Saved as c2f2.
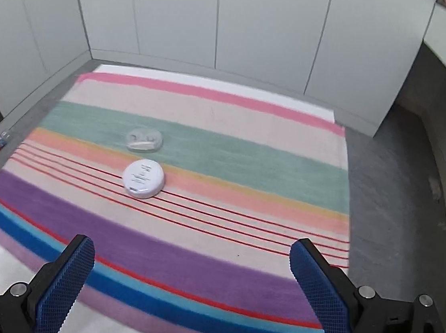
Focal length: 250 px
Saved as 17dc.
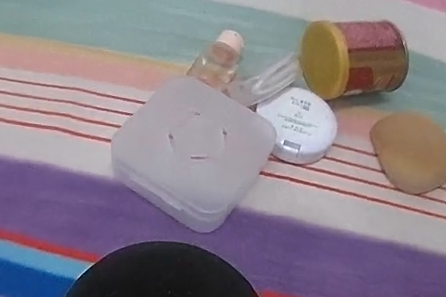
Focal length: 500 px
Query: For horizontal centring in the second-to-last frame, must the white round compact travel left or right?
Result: right
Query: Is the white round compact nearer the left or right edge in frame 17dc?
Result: right
